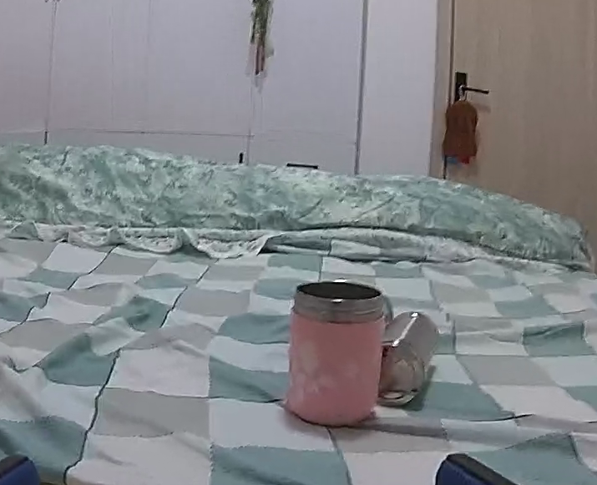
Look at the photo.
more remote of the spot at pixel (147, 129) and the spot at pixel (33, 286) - The spot at pixel (147, 129).
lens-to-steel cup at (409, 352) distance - 0.6 metres.
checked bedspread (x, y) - (75, 384)
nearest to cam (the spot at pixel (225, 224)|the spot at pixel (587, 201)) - The spot at pixel (225, 224).
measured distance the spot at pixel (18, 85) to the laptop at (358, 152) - Laptop not found.
